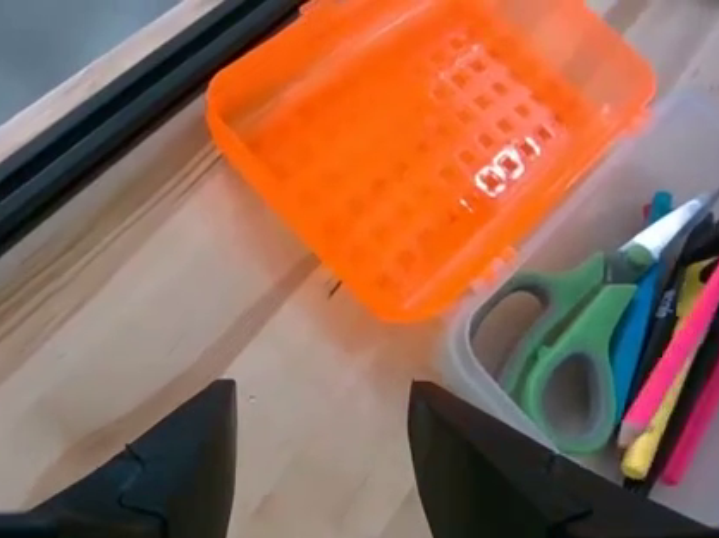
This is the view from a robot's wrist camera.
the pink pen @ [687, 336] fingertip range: 22 cm
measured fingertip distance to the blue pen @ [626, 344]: 20 cm
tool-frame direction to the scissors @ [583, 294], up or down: Down
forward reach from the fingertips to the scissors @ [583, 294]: 14 cm
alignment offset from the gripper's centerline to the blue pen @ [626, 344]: Right 14 cm / down 4 cm
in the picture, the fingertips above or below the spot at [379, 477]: Above
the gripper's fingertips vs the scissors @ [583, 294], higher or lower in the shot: Lower
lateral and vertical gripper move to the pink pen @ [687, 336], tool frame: Right 17 cm / down 4 cm
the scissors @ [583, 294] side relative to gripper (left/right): Right
